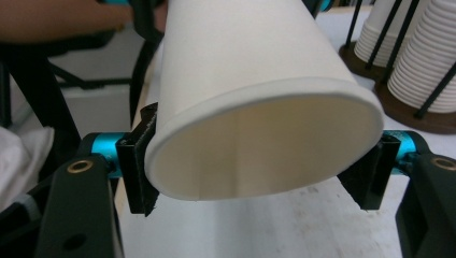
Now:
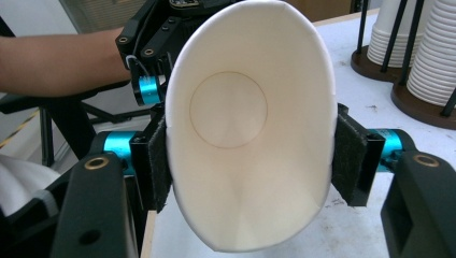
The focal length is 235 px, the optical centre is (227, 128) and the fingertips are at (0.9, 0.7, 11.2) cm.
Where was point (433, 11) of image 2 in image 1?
[426, 14]
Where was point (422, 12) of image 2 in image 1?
[414, 14]
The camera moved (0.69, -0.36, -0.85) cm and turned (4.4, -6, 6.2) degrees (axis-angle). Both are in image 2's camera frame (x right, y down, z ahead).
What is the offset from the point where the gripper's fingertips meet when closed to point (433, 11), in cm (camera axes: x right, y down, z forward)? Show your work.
Same point in image 1: (426, 14)
Lens distortion: small
Corrected for the turn = (426, 14) rotated by (-4.4, 6, -6.2) degrees = (449, 3)
Shift in x = 449 − 433 = 16 px
Pixels from centre = 449 − 227 = 222 px
Depth = (focal length × move right − pixels from centre × move ahead) ÷ shift = (235 × 0.69 − 222 × (-0.85)) ÷ 16 = (162.15 − (-188.7)) ÷ 16 = 350.85 ÷ 16 = 21.9 cm
Right of the camera ≈ 19.4 cm
Down from the camera ≈ -11.0 cm
Offset = (right, down, depth) − fingertips = (19.4, -11.0, 21.9) − (0.9, 0.7, 11.2) = (18.5, -11.7, 10.7) cm
Would closing now pinch that exact spot? no
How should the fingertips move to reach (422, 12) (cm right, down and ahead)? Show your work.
Same point in image 1: (414, 14)
Lens distortion: small
Corrected for the turn = (414, 14) rotated by (-4.4, 6, -6.2) degrees = (436, 5)
Shift in x = 436 − 422 = 14 px
Pixels from centre = 436 − 227 = 209 px
Depth = (focal length × move right − pixels from centre × move ahead) ÷ shift = (235 × 0.69 − 209 × (-0.85)) ÷ 14 = (162.15 − (-177.65)) ÷ 14 = 339.8 ÷ 14 = 24.3 cm
Right of the camera ≈ 20.3 cm
Down from the camera ≈ -12.2 cm
Offset = (right, down, depth) − fingertips = (20.3, -12.2, 24.3) − (0.9, 0.7, 11.2) = (19.4, -12.9, 13.1) cm
Would closing now pinch that exact spot? no
